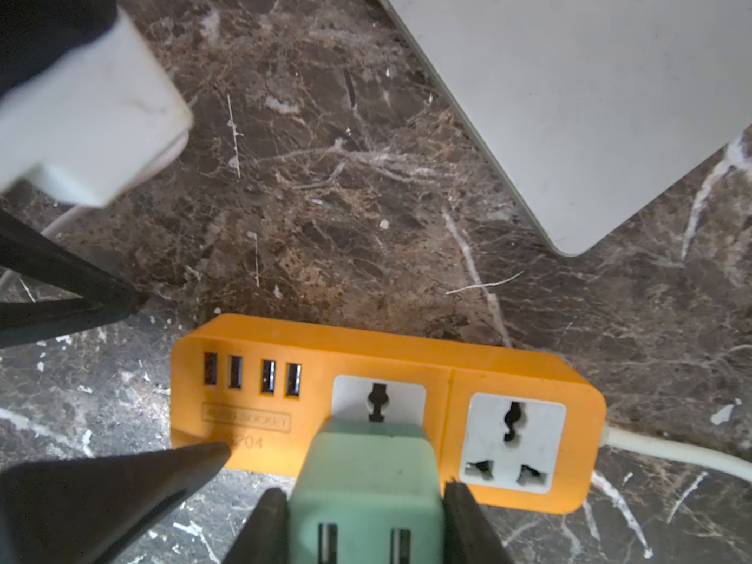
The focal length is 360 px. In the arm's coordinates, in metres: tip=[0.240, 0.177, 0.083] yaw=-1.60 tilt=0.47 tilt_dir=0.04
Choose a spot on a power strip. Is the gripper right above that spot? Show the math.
Power strip: pixel (411, 354)
Spot straight below the gripper: (368, 505)
Error right in the image ≈ 0.015 m
Error up in the image ≈ 0.031 m
Image right, in the arm's axes = (cos(yaw), sin(yaw)) = (cos(-1.60), sin(-1.60)) = (-0.029, -1.000)
Image up, in the arm's axes = (-sin(yaw), cos(yaw)) = (1.000, -0.029)
Move = error right · image right + error up · image up = 0.015 · (-0.029, -1.000) + 0.031 · (1.000, -0.029) = (0.031, -0.016) m
New position = tip + move = (0.240, 0.177) + (0.031, -0.016) = (0.271, 0.161) m
Length of the move = √(0.031² + (-0.016)²) = 0.035 m
Lined up (within 0.02 m)? 0.035 ≥ 0.02, so no
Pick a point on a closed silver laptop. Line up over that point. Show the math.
Closed silver laptop: pixel (635, 90)
Spot straight below the gripper: (368, 505)
Error right in the image ≈ 0.106 m
Error up in the image ≈ 0.129 m
Image right, in the arm's axes = (cos(yaw), sin(yaw)) = (cos(-1.60), sin(-1.60)) = (-0.029, -1.000)
Image up, in the arm's axes = (-sin(yaw), cos(yaw)) = (1.000, -0.029)
Move = error right · image right + error up · image up = 0.106 · (-0.029, -1.000) + 0.129 · (1.000, -0.029) = (0.126, -0.110) m
New position = tip + move = (0.240, 0.177) + (0.126, -0.110) = (0.366, 0.067) m
Length of the move = √(0.126² + (-0.110)²) = 0.167 m
Lined up already (within 0.02 m)? 0.167 ≥ 0.02, so no
